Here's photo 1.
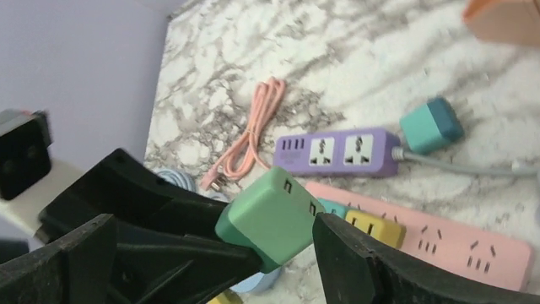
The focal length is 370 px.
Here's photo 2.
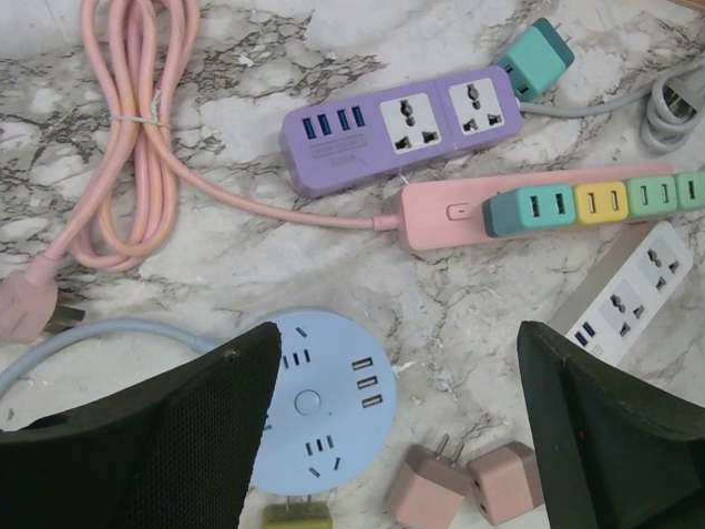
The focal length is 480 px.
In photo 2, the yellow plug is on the right.
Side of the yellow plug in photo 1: right.
